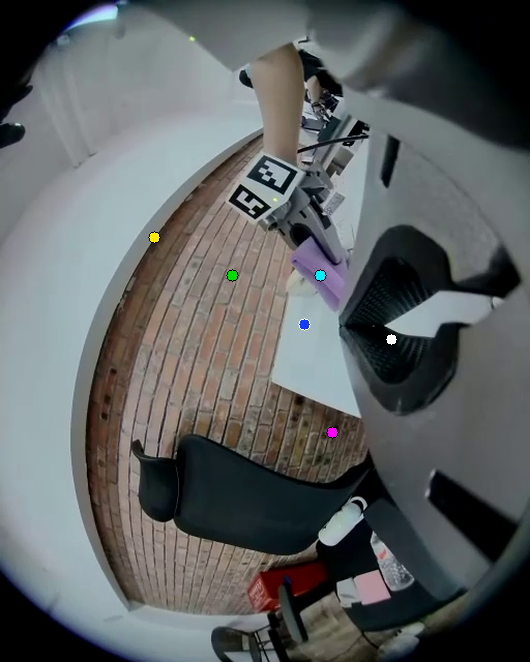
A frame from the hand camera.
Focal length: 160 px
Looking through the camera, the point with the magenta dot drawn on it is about 24.6 inches away.
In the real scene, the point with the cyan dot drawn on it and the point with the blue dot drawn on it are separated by 10.0 inches, point to point.
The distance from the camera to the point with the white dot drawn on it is 3.3 inches.
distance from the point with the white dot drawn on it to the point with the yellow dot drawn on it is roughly 37.2 inches
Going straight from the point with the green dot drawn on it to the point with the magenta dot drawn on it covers 34.1 inches.
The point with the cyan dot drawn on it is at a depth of 8.6 inches.
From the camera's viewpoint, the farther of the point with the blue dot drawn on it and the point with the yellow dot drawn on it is the point with the yellow dot drawn on it.
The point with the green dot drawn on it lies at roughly 26.3 inches from the camera.
